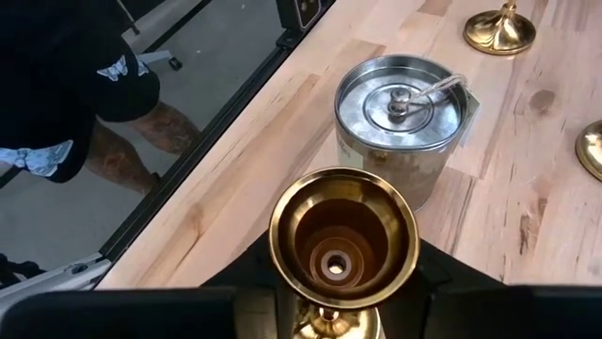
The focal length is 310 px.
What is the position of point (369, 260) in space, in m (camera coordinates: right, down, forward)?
(0.018, 0.026, 0.089)

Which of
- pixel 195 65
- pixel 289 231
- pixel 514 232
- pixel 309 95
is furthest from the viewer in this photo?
pixel 195 65

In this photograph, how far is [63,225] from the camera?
124.7cm

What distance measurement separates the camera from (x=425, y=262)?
6.7 cm

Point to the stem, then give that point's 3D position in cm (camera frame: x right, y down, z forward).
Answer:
(328, 324), at (1.3, 9.3, 18.2)

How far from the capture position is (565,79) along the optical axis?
280mm

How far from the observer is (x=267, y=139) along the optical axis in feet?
0.956

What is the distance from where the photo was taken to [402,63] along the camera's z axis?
0.192 meters

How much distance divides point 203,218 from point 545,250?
0.257m

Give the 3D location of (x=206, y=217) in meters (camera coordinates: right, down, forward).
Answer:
(-0.085, 0.040, 0.259)

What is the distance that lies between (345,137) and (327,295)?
0.391ft

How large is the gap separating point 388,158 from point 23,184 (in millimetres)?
1823

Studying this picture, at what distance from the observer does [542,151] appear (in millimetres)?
247

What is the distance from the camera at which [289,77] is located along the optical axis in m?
0.331

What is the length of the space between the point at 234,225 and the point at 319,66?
0.194 metres

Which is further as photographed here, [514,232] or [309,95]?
[309,95]

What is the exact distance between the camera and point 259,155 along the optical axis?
0.929 feet

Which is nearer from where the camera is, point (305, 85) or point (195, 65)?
point (305, 85)
